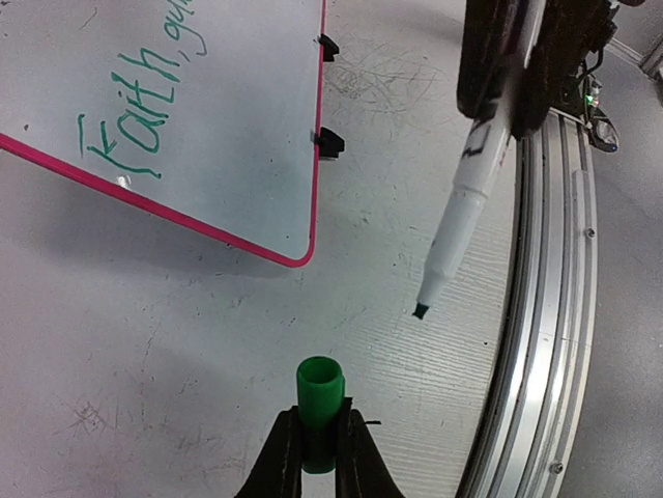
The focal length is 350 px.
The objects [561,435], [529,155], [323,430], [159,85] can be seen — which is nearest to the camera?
[323,430]

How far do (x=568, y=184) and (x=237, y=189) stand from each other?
0.35m

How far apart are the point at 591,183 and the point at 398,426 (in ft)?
1.14

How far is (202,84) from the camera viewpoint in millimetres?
221

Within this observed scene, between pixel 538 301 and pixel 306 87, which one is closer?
pixel 538 301

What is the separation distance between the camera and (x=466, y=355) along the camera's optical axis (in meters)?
0.28

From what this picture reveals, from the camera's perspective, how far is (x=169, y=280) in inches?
12.02

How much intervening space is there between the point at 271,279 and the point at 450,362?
0.17 m

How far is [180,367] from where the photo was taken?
0.909 feet

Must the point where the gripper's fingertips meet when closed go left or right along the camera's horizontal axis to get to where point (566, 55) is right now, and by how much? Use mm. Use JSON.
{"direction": "right", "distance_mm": 50}

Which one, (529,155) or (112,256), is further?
(529,155)

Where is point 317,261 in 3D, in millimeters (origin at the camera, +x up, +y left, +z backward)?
(-17, 5, -313)

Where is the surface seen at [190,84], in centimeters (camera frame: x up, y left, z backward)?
(10.7, 9.0, -21.2)

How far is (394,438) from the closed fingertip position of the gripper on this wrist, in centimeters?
20.5

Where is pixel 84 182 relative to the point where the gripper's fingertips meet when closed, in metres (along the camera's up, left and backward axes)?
(0.082, 0.119, -0.053)

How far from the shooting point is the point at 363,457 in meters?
0.07

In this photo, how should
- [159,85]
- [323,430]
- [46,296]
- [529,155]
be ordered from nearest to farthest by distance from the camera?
1. [323,430]
2. [159,85]
3. [46,296]
4. [529,155]

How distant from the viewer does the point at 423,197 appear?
13.27 inches

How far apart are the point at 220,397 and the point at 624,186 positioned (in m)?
0.52

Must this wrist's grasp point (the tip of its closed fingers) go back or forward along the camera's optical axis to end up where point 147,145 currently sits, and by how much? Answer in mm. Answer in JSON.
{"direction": "forward", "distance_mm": 86}

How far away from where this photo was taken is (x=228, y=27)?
0.830 feet

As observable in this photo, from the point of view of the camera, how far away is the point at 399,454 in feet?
0.83

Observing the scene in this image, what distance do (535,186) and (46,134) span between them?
16.51 inches

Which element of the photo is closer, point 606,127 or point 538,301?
point 538,301

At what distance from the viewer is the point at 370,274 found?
30.9 cm

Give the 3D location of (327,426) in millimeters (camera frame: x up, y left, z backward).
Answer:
(-47, -1, -81)

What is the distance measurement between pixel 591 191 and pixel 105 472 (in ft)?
1.94
